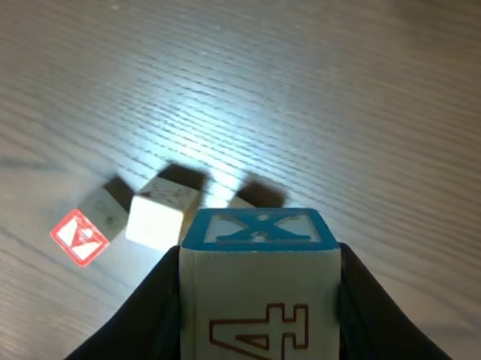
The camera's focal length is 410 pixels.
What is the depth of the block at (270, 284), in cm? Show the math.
Physical size ~ 3.0 cm
Edge pixels: (180, 284), (338, 284)
Apparent size = 338 - 180 = 158 px
Depth = focal length * physical size / apparent size = 410 * 3.0 / 158 = 7.8 cm
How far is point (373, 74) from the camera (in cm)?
21.6
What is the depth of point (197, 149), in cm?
24.8
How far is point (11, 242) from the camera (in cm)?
29.9
